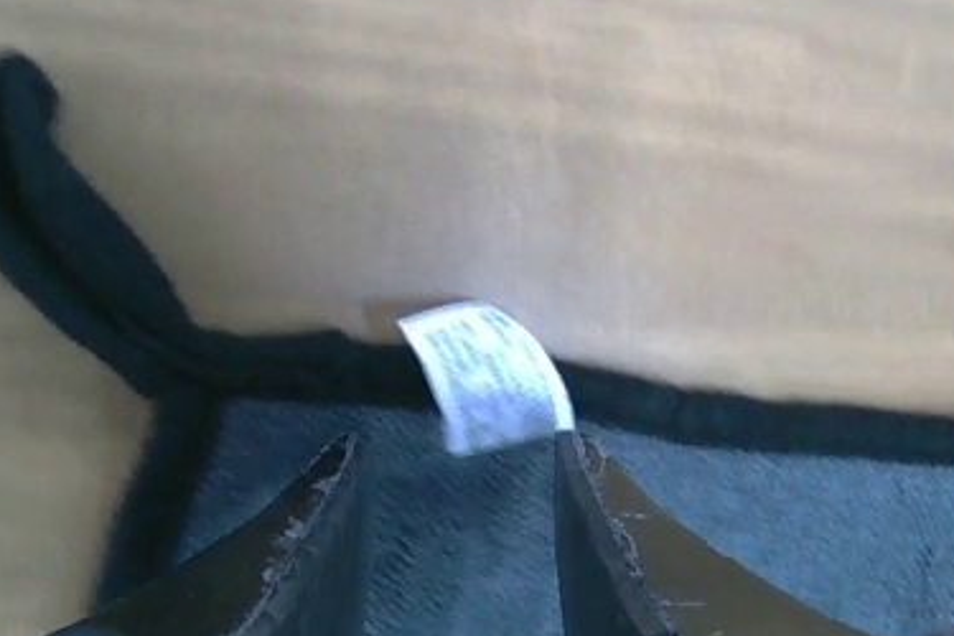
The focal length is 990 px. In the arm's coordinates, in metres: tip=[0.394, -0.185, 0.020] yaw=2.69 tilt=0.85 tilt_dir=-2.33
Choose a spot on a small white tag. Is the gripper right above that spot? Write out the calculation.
Small white tag: at (494, 377)
Where the gripper would land: (444, 437)
Offset right in the image ≈ 0.008 m
Offset up in the image ≈ 0.009 m
Image right, in the arm's axes = (cos(yaw), sin(yaw)) = (cos(2.69), sin(2.69)) = (-0.900, 0.436)
Image up, in the arm's axes = (-sin(yaw), cos(yaw)) = (-0.436, -0.900)
Move = offset right · image right + offset up · image up = 0.008 · (-0.900, 0.436) + 0.009 · (-0.436, -0.900) = (-0.011, -0.005) m
Target = tip + move = (0.394, -0.185) + (-0.011, -0.005) = (0.383, -0.190) m
Length of the move = √((-0.011)² + (-0.005)²) = 0.012 m
Lined up (within 0.02 m)? 0.012 < 0.02, so yes
